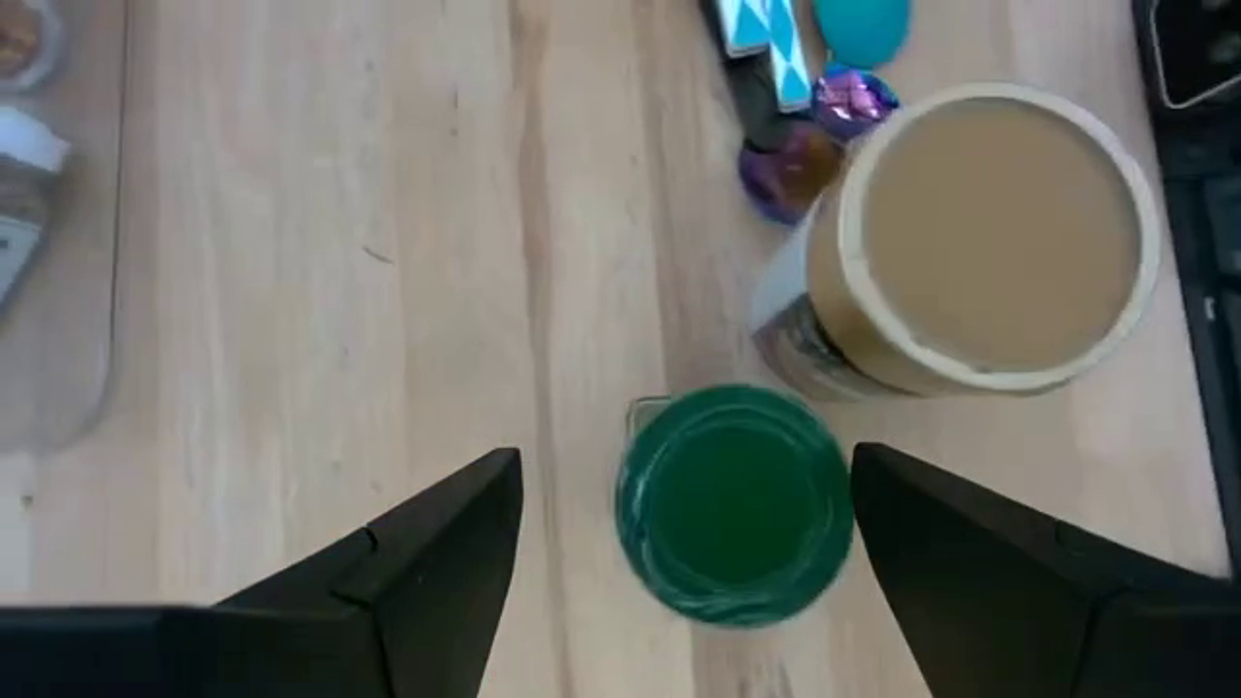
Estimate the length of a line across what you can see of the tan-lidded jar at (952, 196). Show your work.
Real span ≈ 5.6 cm
Opposite edges: (950, 90), (957, 393)
Apparent span = sqrt((957 - 950)^2 + (393 - 90)^2) = 303 px
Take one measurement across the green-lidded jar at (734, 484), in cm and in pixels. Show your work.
Real span ≈ 4.3 cm
Opposite edges: (734, 384), (734, 625)
Apparent span = 625 - 384 = 241 px
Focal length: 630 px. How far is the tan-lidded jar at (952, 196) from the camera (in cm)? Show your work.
Depth = focal length * real span / apparent span = 630 * 5.6 / 303 = 11.6 cm
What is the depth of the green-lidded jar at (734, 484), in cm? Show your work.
Depth = focal length * real span / apparent span = 630 * 4.3 / 241 = 11.2 cm
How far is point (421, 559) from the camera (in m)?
0.067
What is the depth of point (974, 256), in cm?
11.6
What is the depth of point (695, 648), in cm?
21.6
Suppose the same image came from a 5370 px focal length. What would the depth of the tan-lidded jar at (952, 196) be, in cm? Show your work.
Depth = focal length * real span / apparent span = 5370 * 5.6 / 303 = 99.2 cm
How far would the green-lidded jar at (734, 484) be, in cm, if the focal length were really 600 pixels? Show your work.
Depth = focal length * real span / apparent span = 600 * 4.3 / 241 = 10.7 cm
